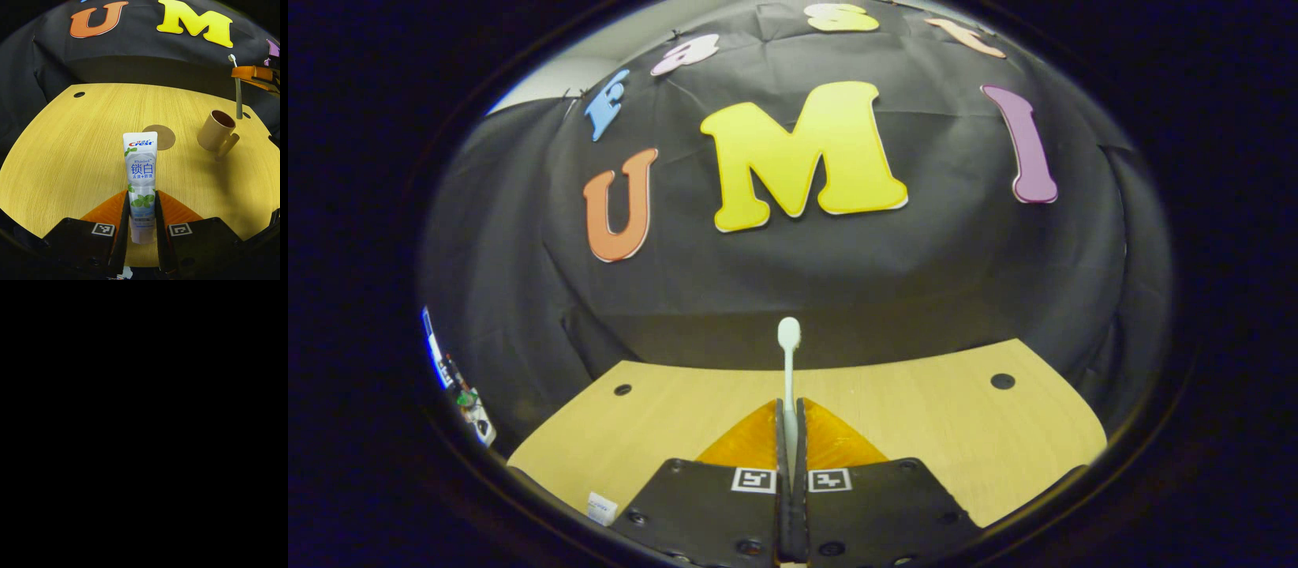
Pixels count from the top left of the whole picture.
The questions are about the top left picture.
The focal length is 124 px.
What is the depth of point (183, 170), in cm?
27.6
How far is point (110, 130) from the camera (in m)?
0.342
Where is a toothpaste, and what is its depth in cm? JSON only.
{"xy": [141, 171], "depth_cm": 12.3}
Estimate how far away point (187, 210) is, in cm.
9.6
